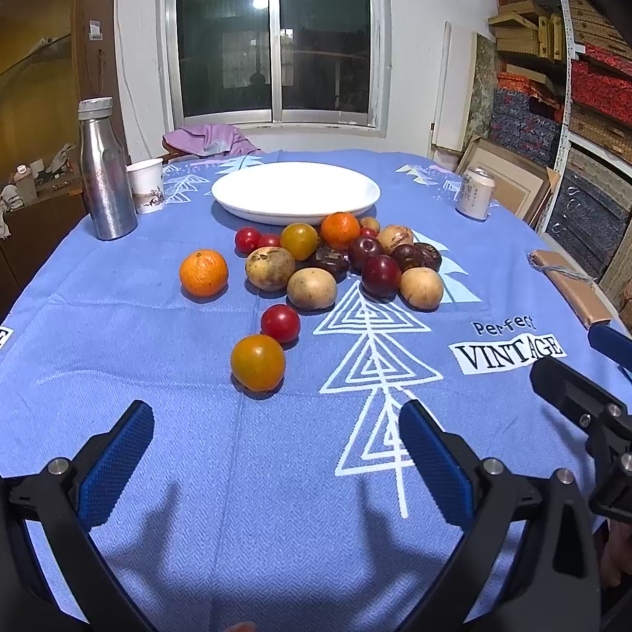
For the longest reach from an image edge to the orange at <202, 271>, should the arm enter from the right or left edge?
right

The orange at <202, 271> would fall on which page of a book spread, right or left, if the image is printed as-is?
left

